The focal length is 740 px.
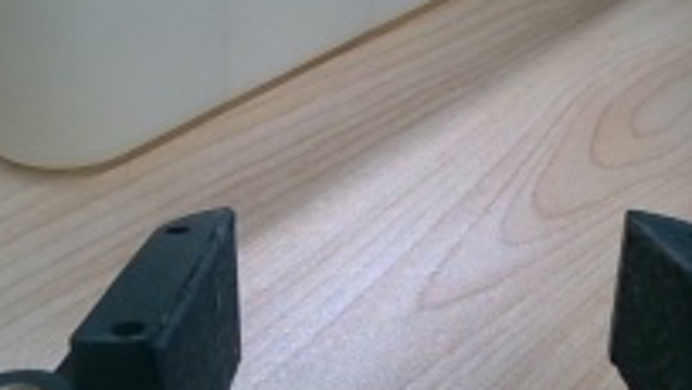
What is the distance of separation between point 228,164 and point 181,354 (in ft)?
0.395

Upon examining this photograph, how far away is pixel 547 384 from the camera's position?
0.502ft

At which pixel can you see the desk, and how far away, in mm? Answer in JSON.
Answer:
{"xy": [656, 123], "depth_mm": 223}

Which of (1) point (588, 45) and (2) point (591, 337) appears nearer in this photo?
(2) point (591, 337)

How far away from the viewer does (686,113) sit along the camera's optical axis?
22.8 centimetres

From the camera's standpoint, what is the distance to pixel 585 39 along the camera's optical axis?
0.834 feet

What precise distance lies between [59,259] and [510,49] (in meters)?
0.156

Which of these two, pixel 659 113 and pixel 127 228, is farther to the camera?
pixel 659 113

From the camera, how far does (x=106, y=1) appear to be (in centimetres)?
15.4

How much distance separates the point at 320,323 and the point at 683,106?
0.471 ft

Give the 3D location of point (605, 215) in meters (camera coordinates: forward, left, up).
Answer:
(0.192, -0.068, -0.005)

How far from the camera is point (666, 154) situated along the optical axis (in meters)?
0.213

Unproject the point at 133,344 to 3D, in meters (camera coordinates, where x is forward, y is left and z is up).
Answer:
(0.068, 0.020, -0.014)

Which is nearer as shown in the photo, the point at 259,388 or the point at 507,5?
the point at 259,388

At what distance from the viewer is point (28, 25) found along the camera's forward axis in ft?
0.488

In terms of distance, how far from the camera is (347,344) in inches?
6.13

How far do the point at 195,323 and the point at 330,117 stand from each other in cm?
13.5

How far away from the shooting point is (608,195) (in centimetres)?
19.7
